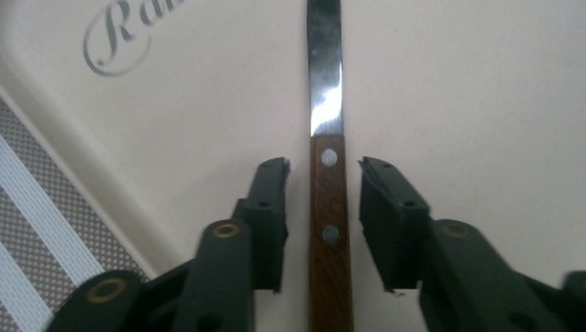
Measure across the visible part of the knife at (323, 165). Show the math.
Actual size ≈ 1.2 cm
Opposite edges: (311, 166), (344, 165)
Size in the image = √((344 - 311)² + (166 - 165)²) = 33 px
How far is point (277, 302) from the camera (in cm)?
11.2
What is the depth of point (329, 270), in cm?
9.2
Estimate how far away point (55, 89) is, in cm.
12.6
